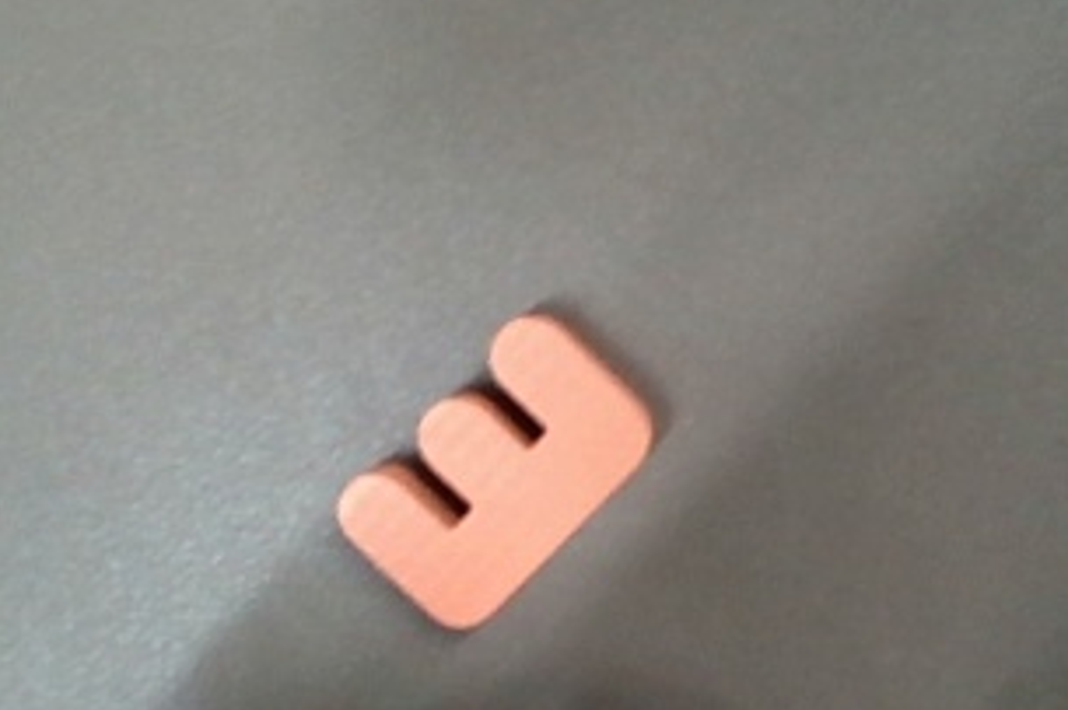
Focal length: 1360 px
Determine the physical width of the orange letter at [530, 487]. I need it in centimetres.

The orange letter at [530, 487]: about 1.9 centimetres.

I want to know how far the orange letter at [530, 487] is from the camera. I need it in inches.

About 5.7 inches from the camera.

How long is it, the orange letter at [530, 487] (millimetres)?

It's about 32 millimetres long.

